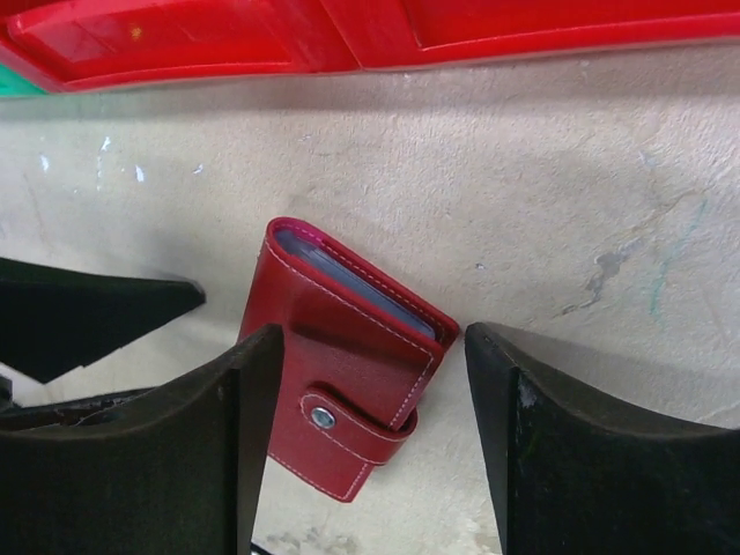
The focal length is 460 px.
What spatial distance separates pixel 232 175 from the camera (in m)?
0.173

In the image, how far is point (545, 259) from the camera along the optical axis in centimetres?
13.1

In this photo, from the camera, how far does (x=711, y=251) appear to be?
11.1 centimetres

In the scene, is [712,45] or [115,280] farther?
[115,280]

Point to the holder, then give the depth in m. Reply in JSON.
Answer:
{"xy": [347, 357], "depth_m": 0.154}

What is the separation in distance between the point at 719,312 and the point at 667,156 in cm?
4.3

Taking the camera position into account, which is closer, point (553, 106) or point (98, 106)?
point (553, 106)

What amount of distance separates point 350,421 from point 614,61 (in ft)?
0.437

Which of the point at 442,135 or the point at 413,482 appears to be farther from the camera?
the point at 413,482

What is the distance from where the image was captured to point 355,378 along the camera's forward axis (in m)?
0.156

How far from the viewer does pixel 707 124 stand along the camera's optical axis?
4.01 inches

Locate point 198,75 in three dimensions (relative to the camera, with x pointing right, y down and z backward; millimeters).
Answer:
(-49, -56, -122)

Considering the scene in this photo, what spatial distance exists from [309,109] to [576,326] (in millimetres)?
107

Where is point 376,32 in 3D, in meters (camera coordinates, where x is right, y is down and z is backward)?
(0.000, -0.050, -0.090)

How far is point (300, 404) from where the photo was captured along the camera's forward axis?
171 millimetres

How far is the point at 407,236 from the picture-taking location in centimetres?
14.9

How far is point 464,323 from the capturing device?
15.2 centimetres

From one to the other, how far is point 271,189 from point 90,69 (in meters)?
0.064
